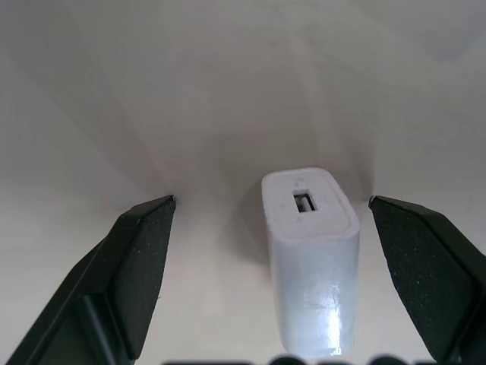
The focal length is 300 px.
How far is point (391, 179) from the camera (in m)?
0.101
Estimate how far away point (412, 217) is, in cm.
7.8
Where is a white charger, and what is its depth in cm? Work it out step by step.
Position in the image: (313, 223)
Opposite edges: (271, 267), (357, 257)
Size in pixels = sqrt((357 - 271)^2 + (267 - 257)^2) = 87 px
Actual size ≈ 2.4 cm
Distance = focal length * actual size / size in pixels = 300 * 2.4 / 87 = 8.3 cm
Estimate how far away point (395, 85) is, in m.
0.085
